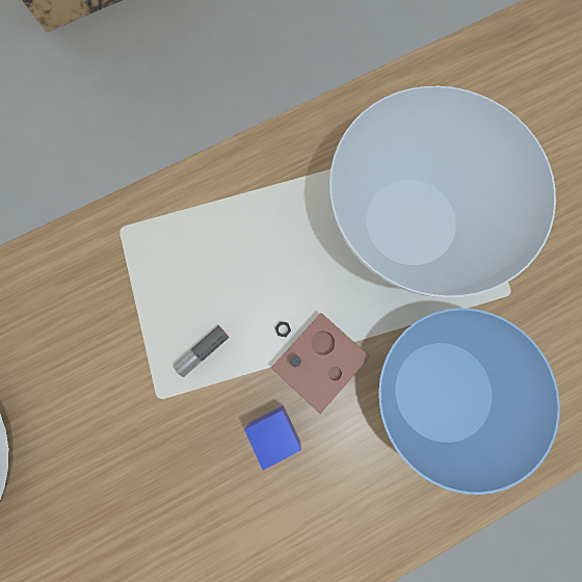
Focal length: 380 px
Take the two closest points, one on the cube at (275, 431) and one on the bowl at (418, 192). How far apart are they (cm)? 16.1
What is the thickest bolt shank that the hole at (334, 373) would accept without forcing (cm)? 1.5
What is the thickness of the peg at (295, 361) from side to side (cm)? 1.2
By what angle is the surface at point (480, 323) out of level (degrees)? 67
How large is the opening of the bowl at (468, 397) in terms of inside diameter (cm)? 16.3
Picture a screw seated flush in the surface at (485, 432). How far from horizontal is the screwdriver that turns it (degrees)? 34
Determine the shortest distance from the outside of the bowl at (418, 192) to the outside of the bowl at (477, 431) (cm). 1.4
